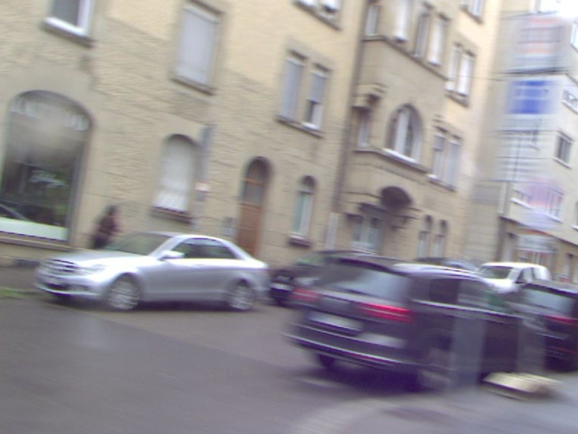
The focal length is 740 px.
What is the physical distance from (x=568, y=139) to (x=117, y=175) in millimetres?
27536

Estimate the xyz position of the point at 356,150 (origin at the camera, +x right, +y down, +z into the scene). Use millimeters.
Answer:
(2293, -2147, 25022)

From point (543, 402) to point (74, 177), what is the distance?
557 inches

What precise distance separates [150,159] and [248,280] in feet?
17.9

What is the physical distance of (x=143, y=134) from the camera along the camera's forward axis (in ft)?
62.6

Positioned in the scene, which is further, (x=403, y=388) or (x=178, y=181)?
(x=178, y=181)

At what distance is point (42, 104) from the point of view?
17.4m

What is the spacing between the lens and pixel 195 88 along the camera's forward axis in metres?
20.0

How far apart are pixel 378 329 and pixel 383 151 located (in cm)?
1709

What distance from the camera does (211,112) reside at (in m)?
20.6

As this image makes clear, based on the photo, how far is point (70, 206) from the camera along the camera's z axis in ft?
64.2

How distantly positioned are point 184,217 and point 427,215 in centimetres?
1178

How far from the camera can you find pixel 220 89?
20687mm

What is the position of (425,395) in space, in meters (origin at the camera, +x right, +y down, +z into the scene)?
(1.59, 2.00, 8.46)

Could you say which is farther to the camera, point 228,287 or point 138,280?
point 228,287

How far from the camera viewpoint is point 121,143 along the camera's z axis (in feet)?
61.0

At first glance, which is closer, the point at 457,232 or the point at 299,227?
the point at 299,227

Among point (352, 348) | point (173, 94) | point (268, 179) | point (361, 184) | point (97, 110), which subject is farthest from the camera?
point (361, 184)

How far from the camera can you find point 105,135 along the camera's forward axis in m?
18.3

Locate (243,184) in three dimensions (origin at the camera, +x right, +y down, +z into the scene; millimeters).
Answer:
(-1231, -846, 21628)

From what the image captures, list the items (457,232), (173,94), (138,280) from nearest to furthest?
(138,280) < (173,94) < (457,232)

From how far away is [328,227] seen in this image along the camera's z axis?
24391mm

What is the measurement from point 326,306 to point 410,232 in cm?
1987
